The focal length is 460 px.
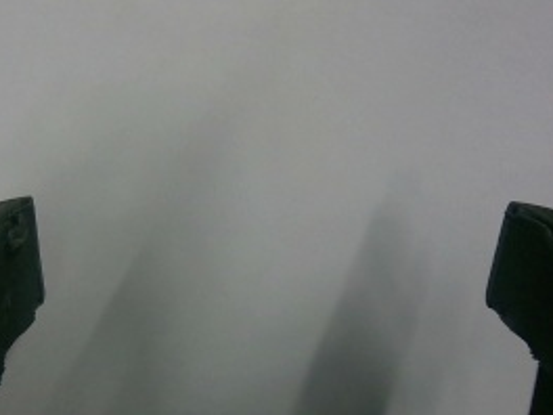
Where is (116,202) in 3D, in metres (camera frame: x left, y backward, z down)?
(0.046, -0.125, -0.001)

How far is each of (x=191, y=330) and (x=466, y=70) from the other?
0.127m

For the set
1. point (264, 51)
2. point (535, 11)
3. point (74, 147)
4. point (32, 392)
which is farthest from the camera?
point (535, 11)

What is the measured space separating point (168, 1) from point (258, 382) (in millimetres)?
127

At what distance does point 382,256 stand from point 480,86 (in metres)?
0.074

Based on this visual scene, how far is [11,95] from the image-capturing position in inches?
5.16

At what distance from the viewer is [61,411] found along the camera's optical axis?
103 millimetres

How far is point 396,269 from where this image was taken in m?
0.132

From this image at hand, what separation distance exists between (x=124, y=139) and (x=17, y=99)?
0.119 ft

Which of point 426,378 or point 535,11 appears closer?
point 426,378

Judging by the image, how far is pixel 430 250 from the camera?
5.36 inches

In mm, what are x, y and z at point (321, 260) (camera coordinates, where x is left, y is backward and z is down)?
(-12, -129, 15)

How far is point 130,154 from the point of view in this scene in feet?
0.429

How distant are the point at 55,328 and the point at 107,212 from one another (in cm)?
3.3

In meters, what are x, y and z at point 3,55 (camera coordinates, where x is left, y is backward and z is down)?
(0.088, -0.136, -0.049)

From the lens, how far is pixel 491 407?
0.403 ft

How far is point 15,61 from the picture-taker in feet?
0.444

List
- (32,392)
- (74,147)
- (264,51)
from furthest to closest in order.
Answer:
(264,51) → (74,147) → (32,392)

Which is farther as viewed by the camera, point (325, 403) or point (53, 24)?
point (53, 24)

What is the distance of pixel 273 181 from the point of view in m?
0.136

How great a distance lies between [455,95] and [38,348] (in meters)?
0.149

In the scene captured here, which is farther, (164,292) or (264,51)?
(264,51)

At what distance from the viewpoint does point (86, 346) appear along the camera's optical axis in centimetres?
10.9
